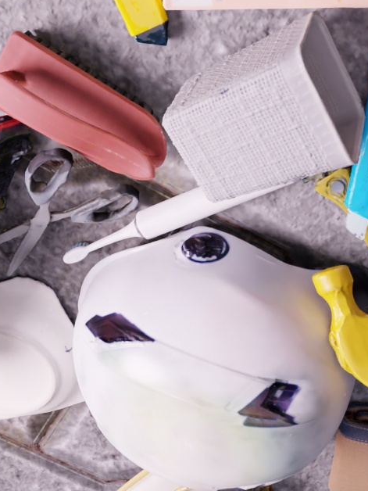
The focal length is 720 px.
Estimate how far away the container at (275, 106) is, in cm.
51.3
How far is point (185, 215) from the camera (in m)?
0.59
